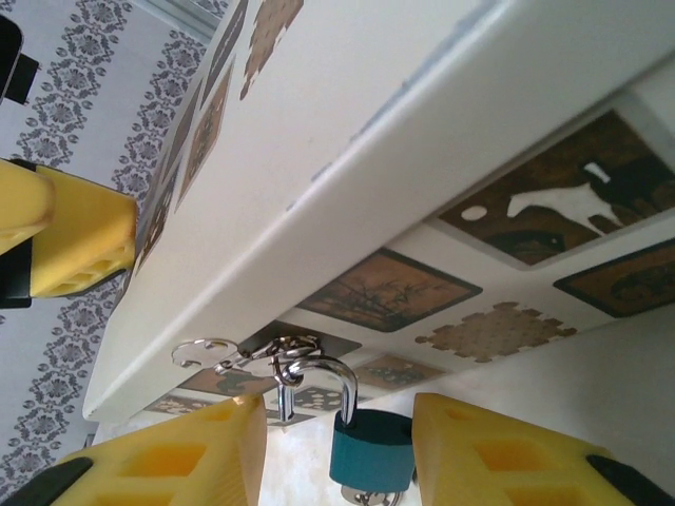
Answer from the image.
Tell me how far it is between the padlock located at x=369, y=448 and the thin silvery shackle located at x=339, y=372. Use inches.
~0.9 inches.
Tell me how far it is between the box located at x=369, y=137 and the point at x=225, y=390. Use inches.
~4.1 inches.
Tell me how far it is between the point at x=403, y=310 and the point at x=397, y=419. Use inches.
~1.9 inches.
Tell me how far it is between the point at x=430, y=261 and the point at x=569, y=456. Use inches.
~1.5 inches.
